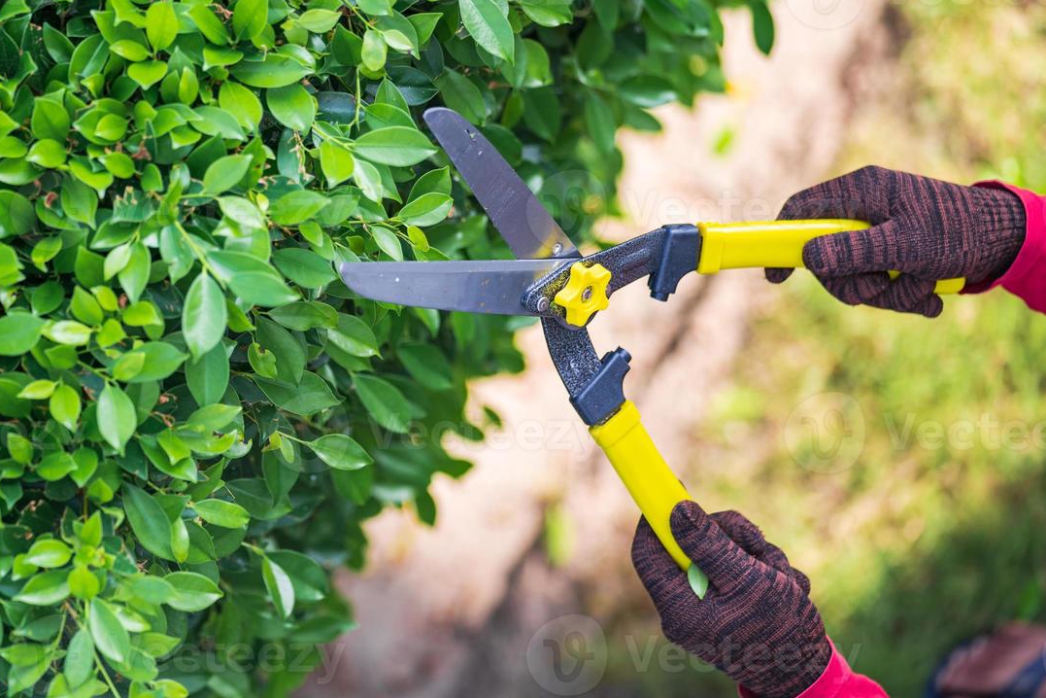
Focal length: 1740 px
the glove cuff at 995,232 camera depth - 45.5 in
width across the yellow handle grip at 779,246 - 1.1 in
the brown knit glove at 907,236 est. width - 3.5 in
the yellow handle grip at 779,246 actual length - 6.8 in
